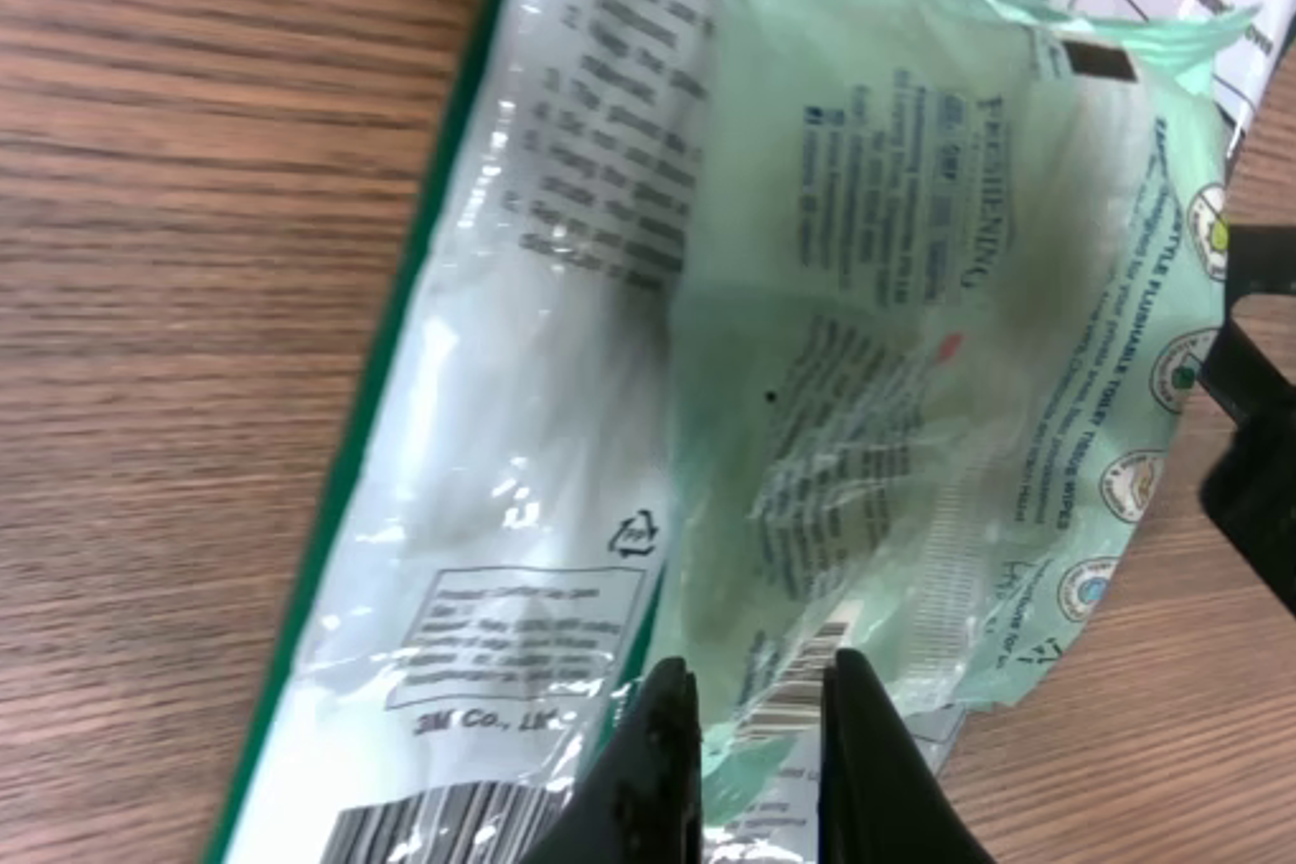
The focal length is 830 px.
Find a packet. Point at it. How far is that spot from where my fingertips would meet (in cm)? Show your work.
Where the fingertips would meet: pixel (755, 699), depth ≈ 9.5 cm
Packet: pixel (946, 306), depth ≈ 11.3 cm
Ahead = object depth - fingertip depth = 11.3 - 9.5 = 1.8 cm
Right of the fingertips ≈ 2.6 cm
Down from the fingertips ≈ -4.8 cm
Distance = √(ahead² + right² + down²) = √(1.8² + 2.6² + (-4.8)²) = 5.7 cm
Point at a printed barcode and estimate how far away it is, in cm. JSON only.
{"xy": [466, 824], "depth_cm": 14.1}
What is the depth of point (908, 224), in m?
0.109
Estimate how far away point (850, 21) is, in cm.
10.4
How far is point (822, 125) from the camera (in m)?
0.106
